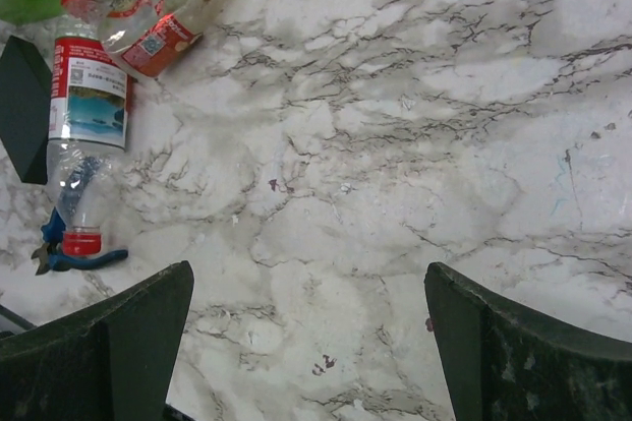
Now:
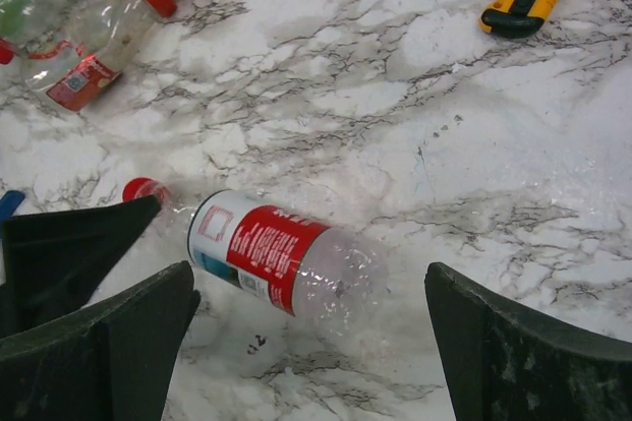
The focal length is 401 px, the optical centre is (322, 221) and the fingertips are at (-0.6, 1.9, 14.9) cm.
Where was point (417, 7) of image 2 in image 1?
out of view
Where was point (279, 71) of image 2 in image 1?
[383, 38]
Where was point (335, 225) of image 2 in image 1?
[435, 240]
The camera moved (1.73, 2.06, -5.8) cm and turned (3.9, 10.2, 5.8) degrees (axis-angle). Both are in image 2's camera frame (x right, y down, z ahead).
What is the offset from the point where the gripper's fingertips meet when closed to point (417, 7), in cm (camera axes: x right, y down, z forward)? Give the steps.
Same point in image 1: out of view, so can't triangulate
Depth ≈ 30.0 cm
Right of the camera ≈ 7.2 cm
Down from the camera ≈ -16.2 cm
From the fingertips = (right, down, depth) - fingertips = (7.2, -16.2, 30.0) - (-0.6, 1.9, 14.9) = (7.8, -18.1, 15.1) cm
Would the fingertips close on that exact spot? no
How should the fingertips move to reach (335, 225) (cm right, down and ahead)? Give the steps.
Same point in image 1: (435, 240)
Lens distortion: small
Corrected for the turn = (435, 240) rotated by (-3.9, -10.2, -5.8) degrees = (364, 259)
Disparity in y = 259 - 225 = 34 px
Pixels from centre = 259 - 221 = 38 px
Depth = (focal length * move down - pixels from centre * move ahead) / disparity = (401 * 2.06 - 38 * (-5.8)) / 34 = (826.06 - (-220.4)) / 34 = 1046.46 / 34 = 30.8 cm
Right of the camera = (x - centre x) * depth / focal length = (335 - 322) * 30.8 / 401 = 1.0 cm
Down from the camera = (y - centre y) * depth / focal length = (225 - 221) * 30.8 / 401 = 0.3 cm
From the fingertips = (right, down, depth) - fingertips = (1.0, 0.3, 30.8) - (-0.6, 1.9, 14.9) = (1.6, -1.6, 15.9) cm
Would the fingertips close on that exact spot? no
